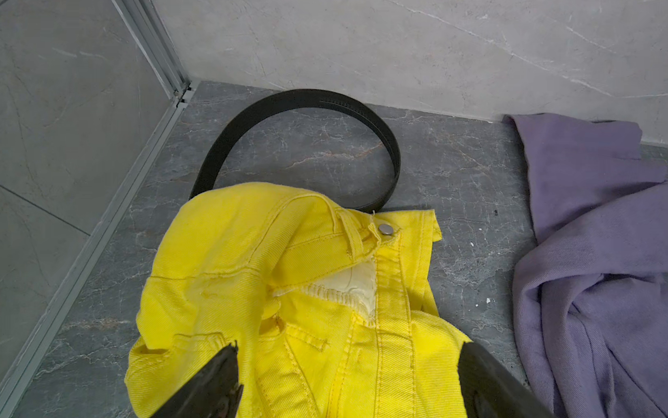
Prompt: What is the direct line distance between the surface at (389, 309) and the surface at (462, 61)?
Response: 36.4 cm

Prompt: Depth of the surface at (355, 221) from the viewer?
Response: 29.1 cm

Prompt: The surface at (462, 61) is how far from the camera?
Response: 40.6 cm

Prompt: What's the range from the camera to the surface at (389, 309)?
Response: 26.6 cm

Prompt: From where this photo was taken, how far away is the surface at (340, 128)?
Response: 45.3 cm

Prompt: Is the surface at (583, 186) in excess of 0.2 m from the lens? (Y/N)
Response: Y

